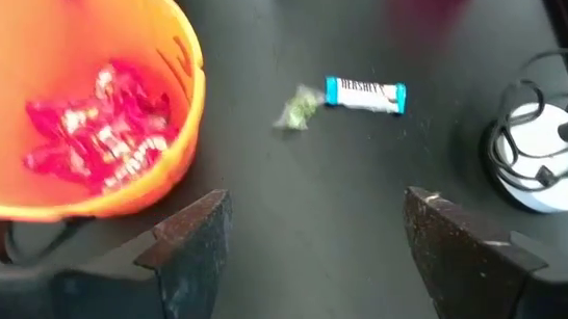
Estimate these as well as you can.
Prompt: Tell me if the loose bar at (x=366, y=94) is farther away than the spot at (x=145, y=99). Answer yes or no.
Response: yes

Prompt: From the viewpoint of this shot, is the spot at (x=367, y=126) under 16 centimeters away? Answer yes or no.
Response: no

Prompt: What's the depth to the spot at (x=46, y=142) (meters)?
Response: 0.302 meters

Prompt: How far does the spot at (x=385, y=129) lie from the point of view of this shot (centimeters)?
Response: 37.7 centimeters

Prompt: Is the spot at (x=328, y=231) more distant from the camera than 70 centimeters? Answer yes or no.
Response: no

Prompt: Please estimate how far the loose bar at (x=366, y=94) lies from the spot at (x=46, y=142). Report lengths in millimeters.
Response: 321 millimeters

